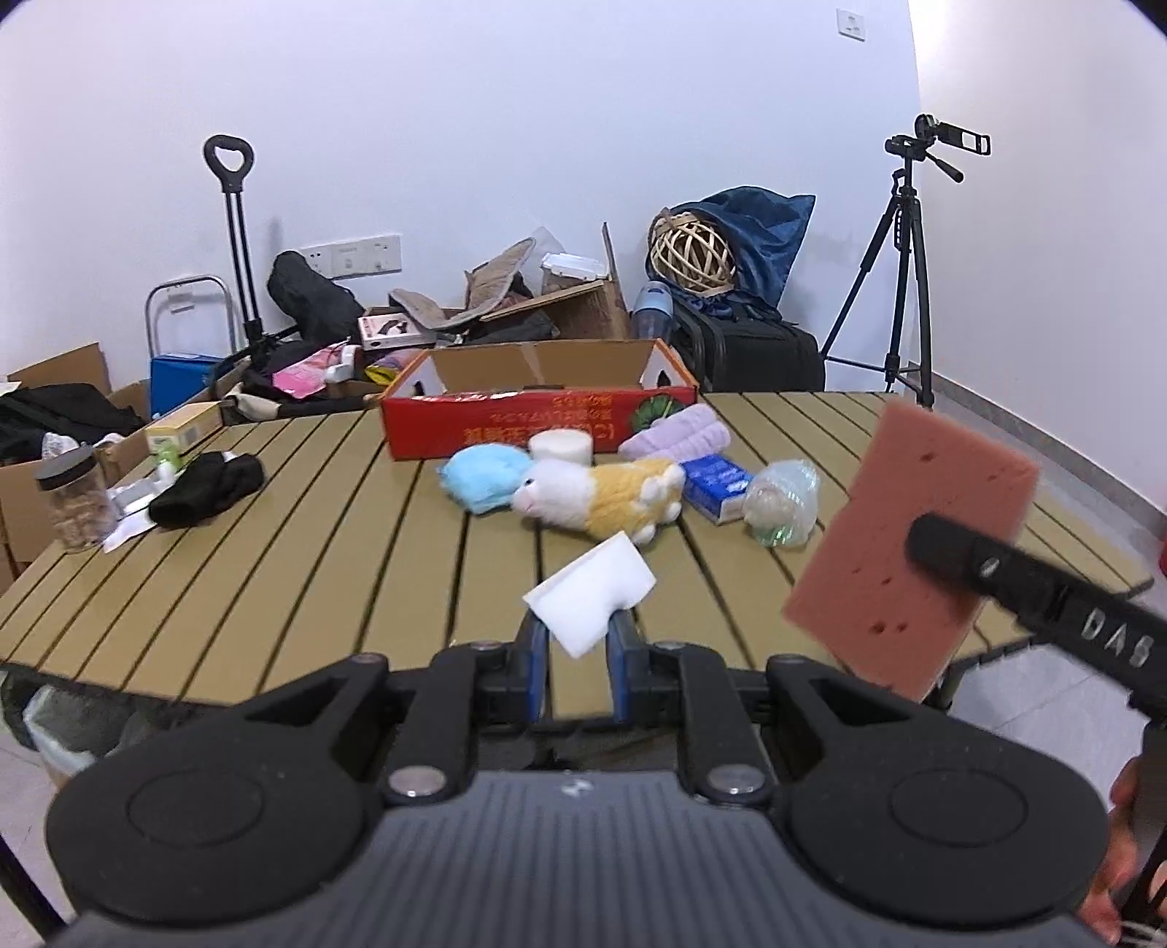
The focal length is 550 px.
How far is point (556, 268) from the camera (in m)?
0.899
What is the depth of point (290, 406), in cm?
80.9
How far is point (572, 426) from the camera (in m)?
0.564
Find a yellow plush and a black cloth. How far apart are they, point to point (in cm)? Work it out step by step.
Yellow plush: at (602, 502), depth ~ 40.0 cm
Black cloth: at (212, 482), depth ~ 47.5 cm
Difference in the image plane ~ 40.0 cm
Depth difference = 47.5 - 40.0 = 7.5 cm
Straight-line distance = sqrt(difference in the image plane**2 + depth difference**2) = sqrt(40.0**2 + 7.5**2) = 40.7 cm
